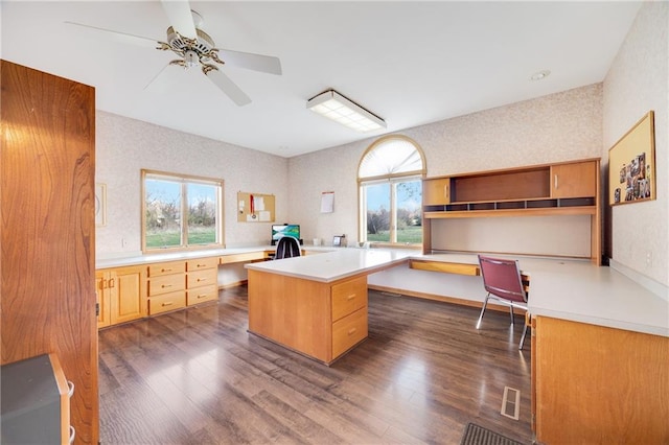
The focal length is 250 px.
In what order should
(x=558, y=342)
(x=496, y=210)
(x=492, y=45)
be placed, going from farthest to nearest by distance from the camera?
(x=496, y=210) → (x=492, y=45) → (x=558, y=342)

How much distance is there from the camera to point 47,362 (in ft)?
3.67

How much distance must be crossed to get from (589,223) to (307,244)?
4.68 metres

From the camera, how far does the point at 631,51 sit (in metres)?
2.05

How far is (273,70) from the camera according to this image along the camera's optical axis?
205cm

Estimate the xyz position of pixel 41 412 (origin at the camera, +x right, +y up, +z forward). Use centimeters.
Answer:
(-102, -66, 88)

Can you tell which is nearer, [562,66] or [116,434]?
[116,434]

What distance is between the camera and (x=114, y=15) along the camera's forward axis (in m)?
1.91

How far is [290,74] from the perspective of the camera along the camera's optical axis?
2684 mm

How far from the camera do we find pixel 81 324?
1291 mm

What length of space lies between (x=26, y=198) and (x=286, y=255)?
304cm

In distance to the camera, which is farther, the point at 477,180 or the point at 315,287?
the point at 477,180

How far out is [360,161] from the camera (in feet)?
16.4

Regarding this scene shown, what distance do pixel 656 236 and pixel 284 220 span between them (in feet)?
18.7

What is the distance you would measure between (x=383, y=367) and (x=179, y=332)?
7.88ft

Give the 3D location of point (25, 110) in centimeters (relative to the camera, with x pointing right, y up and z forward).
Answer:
(-140, 51, 115)

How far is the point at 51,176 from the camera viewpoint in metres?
1.21

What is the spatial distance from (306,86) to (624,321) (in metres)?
3.16

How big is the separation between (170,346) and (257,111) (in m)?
3.10

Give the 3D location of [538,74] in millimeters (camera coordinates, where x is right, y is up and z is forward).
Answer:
(2228, 1613, 2762)

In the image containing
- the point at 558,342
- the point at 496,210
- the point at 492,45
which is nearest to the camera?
the point at 558,342

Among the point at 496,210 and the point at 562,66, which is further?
the point at 496,210

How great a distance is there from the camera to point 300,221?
6.09 m
